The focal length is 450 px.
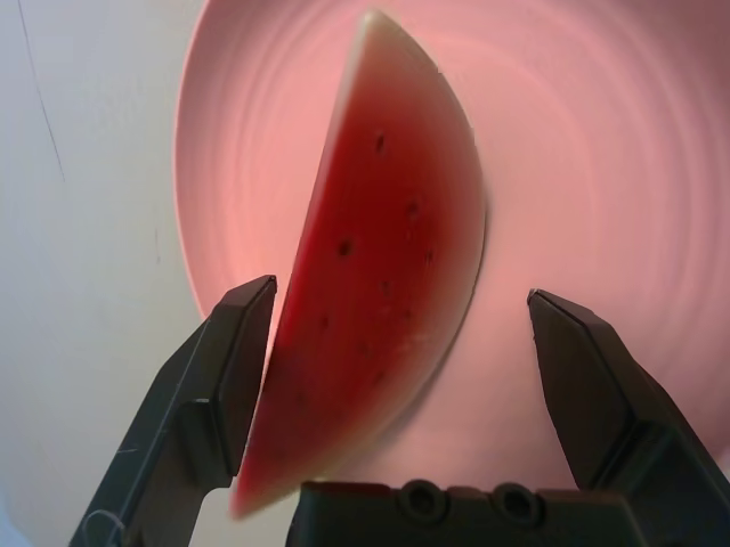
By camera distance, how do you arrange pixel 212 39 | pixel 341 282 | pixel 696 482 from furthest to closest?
1. pixel 212 39
2. pixel 341 282
3. pixel 696 482

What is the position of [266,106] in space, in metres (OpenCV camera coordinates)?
(-0.039, -0.067, 0.178)

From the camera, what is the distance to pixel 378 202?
96mm

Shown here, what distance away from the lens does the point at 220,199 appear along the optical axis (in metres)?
0.198

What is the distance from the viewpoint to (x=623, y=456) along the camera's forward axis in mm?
83

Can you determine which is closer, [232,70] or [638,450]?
[638,450]

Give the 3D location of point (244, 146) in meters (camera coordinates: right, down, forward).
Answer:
(-0.050, -0.054, 0.188)

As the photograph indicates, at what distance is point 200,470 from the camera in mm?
85

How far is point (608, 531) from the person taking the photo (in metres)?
0.056

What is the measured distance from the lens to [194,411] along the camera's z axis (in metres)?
0.078

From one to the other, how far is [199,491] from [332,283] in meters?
0.049

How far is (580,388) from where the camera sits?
0.098 metres

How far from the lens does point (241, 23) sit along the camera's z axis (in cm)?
16.2

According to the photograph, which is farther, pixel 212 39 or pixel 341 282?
pixel 212 39

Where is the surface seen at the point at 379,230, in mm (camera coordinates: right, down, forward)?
(3, -10, 99)

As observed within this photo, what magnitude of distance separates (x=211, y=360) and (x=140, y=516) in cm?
2.9

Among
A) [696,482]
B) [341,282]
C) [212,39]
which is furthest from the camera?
[212,39]

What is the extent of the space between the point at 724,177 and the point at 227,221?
173 millimetres

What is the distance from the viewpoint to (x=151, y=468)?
68mm

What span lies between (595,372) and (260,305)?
0.075m

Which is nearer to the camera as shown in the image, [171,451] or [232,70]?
[171,451]
